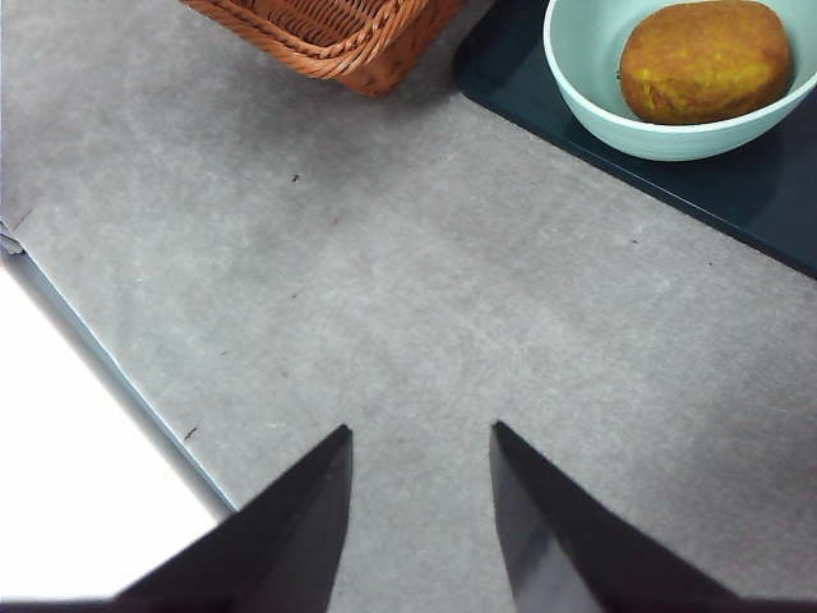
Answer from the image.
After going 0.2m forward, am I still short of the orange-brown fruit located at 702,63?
No.

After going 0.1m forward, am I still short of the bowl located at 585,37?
Yes.

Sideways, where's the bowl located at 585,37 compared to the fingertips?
Right: 8.1cm.

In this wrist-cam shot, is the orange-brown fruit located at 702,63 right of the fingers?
Yes.

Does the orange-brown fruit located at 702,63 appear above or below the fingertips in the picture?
Above.

